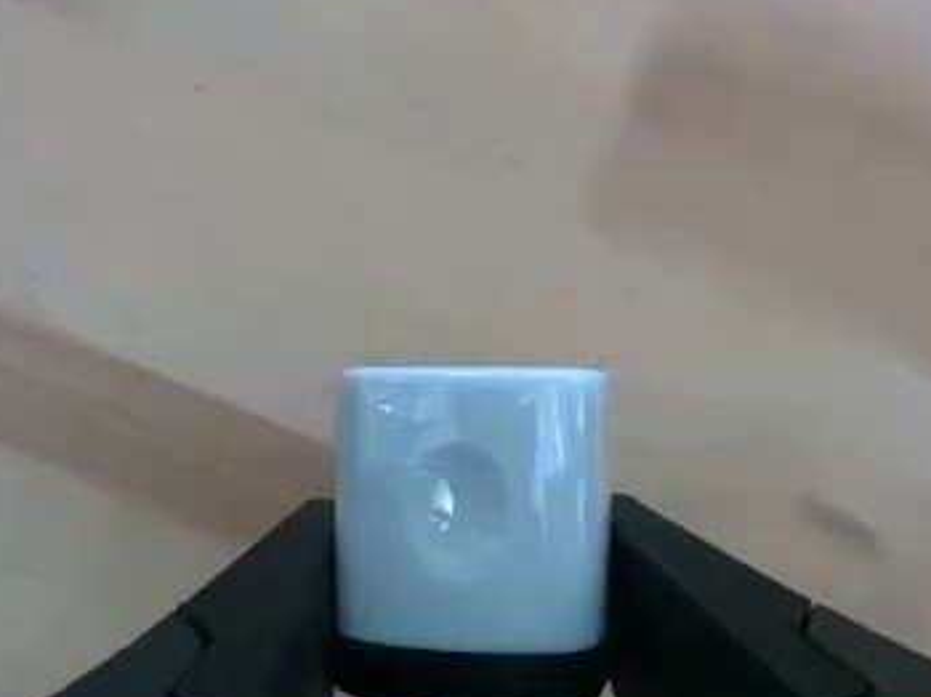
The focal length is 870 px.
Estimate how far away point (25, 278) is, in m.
0.135
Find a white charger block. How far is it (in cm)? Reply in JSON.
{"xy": [474, 442], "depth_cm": 8.8}
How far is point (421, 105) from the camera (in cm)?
13.3
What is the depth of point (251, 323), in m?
0.134
